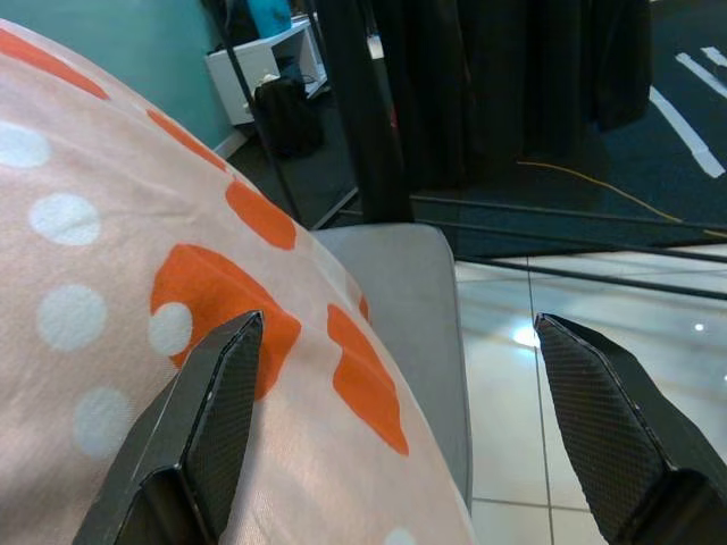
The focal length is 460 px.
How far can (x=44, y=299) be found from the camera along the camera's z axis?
0.092m

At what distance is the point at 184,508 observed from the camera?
0.070 meters

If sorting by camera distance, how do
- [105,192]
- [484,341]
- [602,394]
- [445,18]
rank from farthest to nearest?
1. [484,341]
2. [445,18]
3. [105,192]
4. [602,394]

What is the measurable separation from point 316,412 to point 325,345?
0.030 m

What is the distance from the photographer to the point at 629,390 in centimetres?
8.0

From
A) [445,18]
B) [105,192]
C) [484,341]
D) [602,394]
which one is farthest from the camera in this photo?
[484,341]

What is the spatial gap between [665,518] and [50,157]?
150mm

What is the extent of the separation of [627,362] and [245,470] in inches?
3.15

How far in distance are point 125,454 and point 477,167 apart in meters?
0.739

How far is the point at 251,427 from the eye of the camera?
0.108 metres

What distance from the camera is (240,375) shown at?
9.1 cm

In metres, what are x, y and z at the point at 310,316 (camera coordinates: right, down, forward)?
(-0.018, 0.017, 0.164)

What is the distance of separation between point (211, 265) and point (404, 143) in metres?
0.648

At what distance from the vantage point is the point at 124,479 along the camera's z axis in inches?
2.56

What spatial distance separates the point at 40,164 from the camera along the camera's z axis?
4.52 inches

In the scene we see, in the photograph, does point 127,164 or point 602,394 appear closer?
point 602,394

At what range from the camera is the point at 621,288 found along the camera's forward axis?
0.907 m

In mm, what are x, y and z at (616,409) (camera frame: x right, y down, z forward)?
(44, 24, 80)

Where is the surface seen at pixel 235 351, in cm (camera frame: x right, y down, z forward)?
(-2.5, 1.6, 9.1)

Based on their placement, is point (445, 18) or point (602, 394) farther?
point (445, 18)

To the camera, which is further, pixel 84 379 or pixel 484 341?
pixel 484 341

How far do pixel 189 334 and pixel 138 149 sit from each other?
0.084 m

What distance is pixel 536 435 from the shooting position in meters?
0.787
